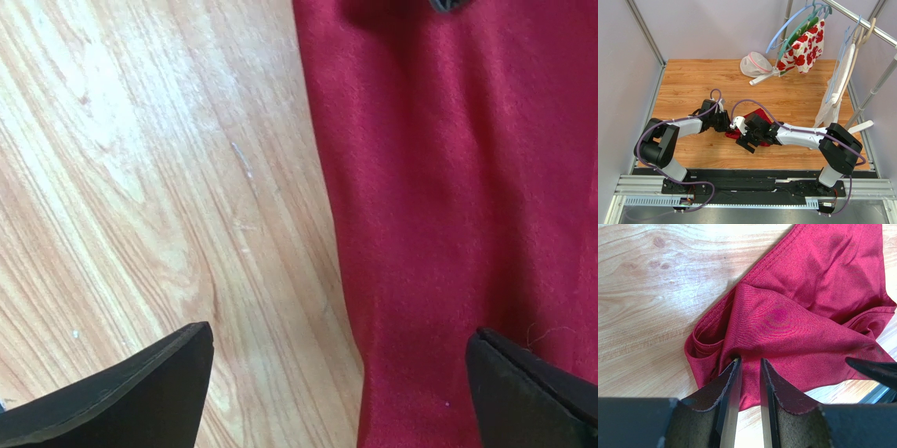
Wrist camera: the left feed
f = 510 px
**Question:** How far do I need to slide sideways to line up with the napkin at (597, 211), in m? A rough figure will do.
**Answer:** Right by 0.09 m

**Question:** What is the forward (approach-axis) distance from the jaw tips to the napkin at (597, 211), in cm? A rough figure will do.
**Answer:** 5 cm

